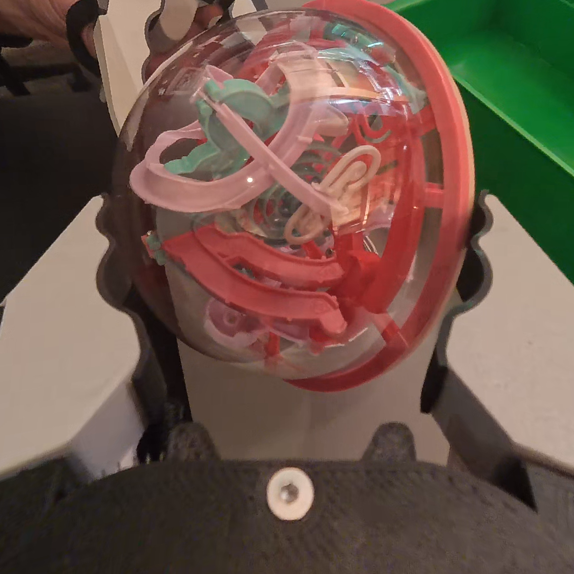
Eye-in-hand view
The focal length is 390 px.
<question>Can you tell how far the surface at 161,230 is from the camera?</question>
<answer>Somewhere near 13.1 centimetres.</answer>
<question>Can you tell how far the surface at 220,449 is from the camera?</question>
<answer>Somewhere near 23.4 centimetres.</answer>
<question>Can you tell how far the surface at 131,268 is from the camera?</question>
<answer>Somewhere near 14.2 centimetres.</answer>
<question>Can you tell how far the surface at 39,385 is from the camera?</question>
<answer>Somewhere near 7.1 centimetres.</answer>
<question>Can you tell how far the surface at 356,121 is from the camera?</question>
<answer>Somewhere near 11.6 centimetres.</answer>
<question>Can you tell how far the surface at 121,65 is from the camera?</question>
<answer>Somewhere near 17.3 centimetres.</answer>
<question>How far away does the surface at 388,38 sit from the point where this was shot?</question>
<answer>Somewhere near 12.0 centimetres.</answer>
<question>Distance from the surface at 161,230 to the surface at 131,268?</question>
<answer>I get 2.1 centimetres.</answer>
